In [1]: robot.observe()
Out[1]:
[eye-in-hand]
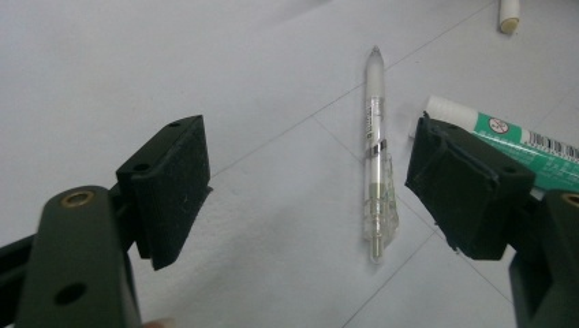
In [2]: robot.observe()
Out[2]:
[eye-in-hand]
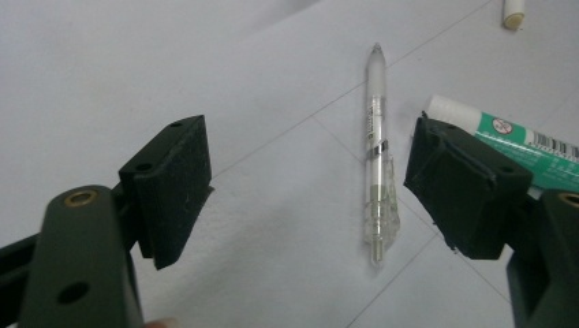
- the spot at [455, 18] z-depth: 9.1 inches
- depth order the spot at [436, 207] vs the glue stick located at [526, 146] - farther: The glue stick located at [526, 146]
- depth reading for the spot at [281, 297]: 4.9 inches
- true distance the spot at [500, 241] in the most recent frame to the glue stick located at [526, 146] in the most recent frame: 3.5 inches
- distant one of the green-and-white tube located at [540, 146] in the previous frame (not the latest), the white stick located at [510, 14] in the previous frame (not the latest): The white stick
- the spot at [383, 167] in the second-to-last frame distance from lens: 6.3 inches
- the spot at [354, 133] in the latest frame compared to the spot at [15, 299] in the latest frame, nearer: The spot at [15, 299] in the latest frame
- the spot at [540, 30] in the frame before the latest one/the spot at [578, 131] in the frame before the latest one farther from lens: The spot at [540, 30] in the frame before the latest one
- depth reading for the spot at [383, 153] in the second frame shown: 6.4 inches
